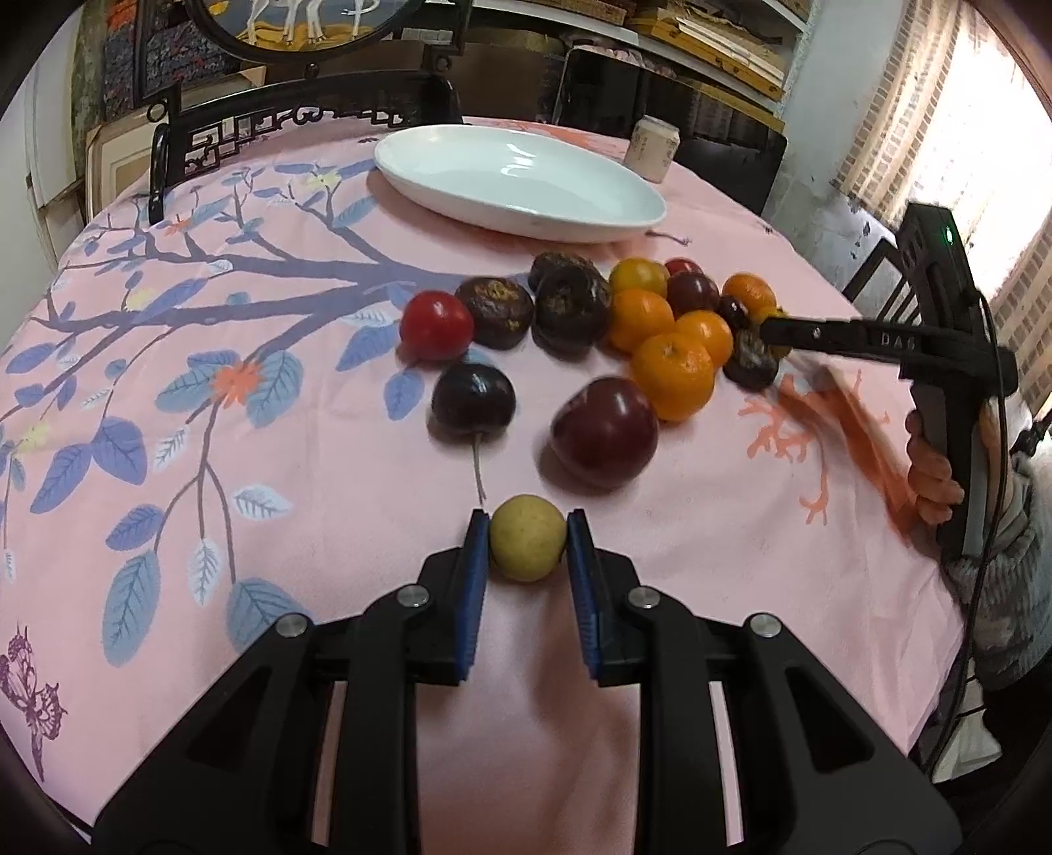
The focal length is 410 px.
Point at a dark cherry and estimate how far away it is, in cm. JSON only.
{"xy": [474, 398], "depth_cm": 14.1}
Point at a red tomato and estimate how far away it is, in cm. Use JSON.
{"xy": [436, 324], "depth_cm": 16.0}
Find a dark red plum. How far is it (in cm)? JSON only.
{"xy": [605, 431], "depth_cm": 13.2}
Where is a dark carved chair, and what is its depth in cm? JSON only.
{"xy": [296, 119], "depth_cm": 30.8}
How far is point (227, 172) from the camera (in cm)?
27.4
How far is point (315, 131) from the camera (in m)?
0.342
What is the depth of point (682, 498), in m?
0.157
